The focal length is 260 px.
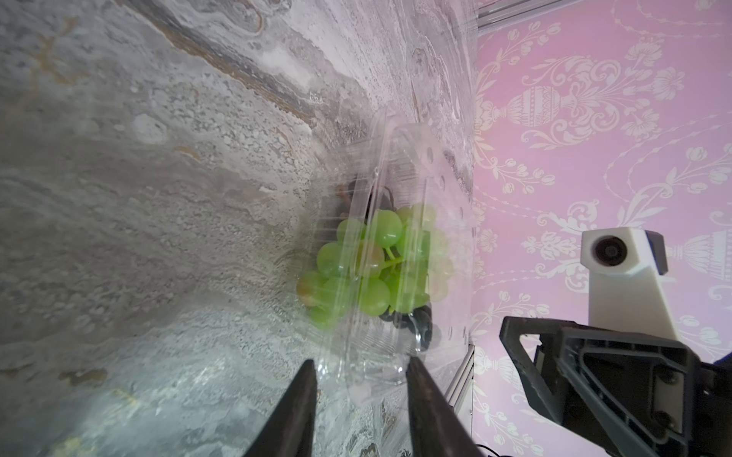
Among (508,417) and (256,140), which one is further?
(508,417)

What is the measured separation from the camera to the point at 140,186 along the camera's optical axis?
94 millimetres

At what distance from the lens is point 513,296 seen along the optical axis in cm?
59.6

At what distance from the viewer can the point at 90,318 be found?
0.09m

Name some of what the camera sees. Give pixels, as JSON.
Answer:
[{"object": "clear container", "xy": [420, 158]}]

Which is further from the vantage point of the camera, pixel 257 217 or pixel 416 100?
pixel 416 100

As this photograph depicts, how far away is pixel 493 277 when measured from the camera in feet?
2.03

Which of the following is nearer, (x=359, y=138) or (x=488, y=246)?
(x=359, y=138)

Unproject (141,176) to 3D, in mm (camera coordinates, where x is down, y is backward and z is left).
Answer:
(-18, -94, 83)

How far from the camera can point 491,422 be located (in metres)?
0.63

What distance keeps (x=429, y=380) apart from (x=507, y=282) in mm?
608

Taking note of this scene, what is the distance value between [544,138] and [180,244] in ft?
2.19

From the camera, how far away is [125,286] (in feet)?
0.30

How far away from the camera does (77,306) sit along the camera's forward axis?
0.269ft

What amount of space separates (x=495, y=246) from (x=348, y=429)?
52.6cm

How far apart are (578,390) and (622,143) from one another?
0.56 m

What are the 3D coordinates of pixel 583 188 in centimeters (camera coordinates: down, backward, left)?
(-7.7, -52.3, -43.9)

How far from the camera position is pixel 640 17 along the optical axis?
0.47 metres
